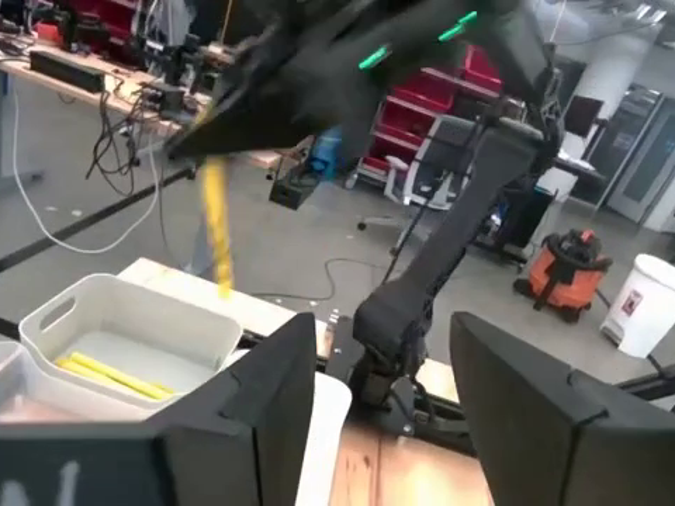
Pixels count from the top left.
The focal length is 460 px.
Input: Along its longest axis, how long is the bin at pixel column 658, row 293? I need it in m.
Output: 0.67m
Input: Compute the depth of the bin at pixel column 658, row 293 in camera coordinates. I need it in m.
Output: 2.93m
